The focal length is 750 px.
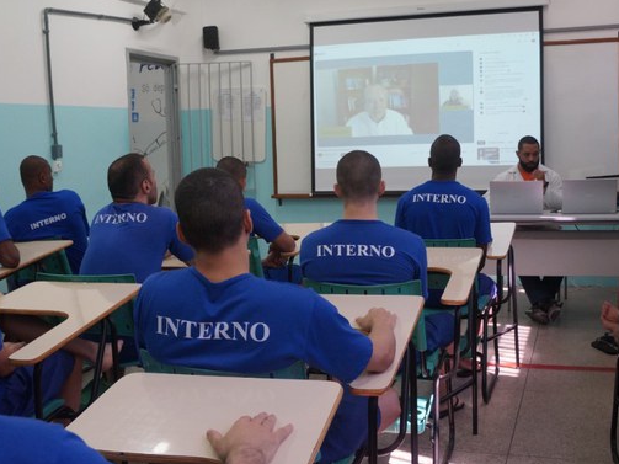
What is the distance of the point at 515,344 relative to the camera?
4430mm

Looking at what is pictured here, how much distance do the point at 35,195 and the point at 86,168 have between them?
2.08 metres

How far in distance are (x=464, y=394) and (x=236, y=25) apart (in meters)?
4.76

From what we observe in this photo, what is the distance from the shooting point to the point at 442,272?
9.93 ft

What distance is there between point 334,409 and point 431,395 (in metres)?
1.40

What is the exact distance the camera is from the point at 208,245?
5.93ft

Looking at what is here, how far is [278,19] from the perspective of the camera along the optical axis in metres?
7.19

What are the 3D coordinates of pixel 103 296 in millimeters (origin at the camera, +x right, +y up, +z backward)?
(-734, -229, -2706)

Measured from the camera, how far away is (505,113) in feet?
21.4

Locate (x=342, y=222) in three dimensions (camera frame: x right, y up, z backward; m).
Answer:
(0.13, 0.04, -2.86)

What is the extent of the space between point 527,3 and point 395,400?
16.6ft

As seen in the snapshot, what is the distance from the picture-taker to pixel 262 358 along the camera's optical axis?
1718 mm

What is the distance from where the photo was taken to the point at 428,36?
6.71m

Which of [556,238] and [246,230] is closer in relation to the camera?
[246,230]

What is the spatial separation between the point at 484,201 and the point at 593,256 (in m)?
1.78

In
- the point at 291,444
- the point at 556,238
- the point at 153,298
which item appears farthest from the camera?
the point at 556,238

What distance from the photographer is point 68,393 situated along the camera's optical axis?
113 inches

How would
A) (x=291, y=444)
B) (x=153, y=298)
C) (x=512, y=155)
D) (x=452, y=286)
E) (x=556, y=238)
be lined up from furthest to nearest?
(x=512, y=155) > (x=556, y=238) > (x=452, y=286) > (x=153, y=298) > (x=291, y=444)

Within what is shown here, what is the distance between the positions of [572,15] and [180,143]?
3837mm

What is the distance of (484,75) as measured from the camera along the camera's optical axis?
6563 mm

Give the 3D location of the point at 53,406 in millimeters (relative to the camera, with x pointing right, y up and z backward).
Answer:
(-860, -588, -2551)

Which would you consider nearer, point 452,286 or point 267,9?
point 452,286

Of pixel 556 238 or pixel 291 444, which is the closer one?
pixel 291 444
